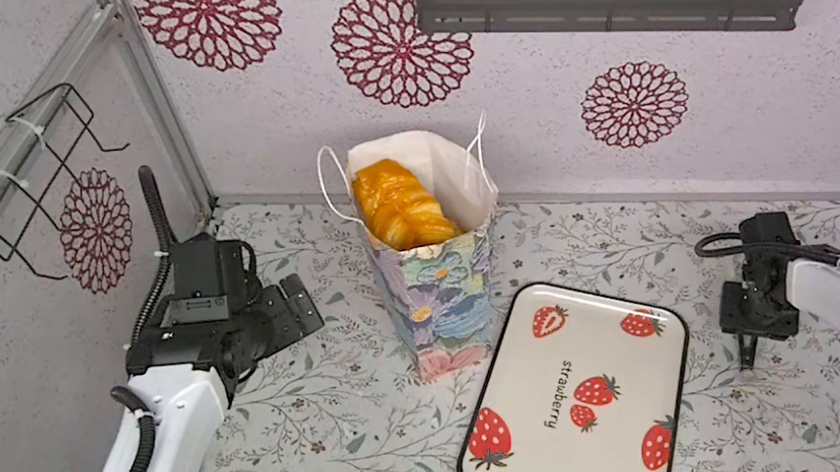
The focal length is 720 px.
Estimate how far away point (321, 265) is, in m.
1.151
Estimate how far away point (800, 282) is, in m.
0.765
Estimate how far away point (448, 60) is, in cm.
107.9
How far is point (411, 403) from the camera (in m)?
0.993
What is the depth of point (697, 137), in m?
1.202
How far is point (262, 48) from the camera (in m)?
1.057
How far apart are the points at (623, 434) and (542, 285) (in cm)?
26.7
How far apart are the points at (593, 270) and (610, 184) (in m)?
0.206
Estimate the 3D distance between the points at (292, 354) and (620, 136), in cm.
63.2
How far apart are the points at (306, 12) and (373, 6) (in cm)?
9.6
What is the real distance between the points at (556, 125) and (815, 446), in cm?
62.0
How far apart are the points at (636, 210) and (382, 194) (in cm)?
48.2
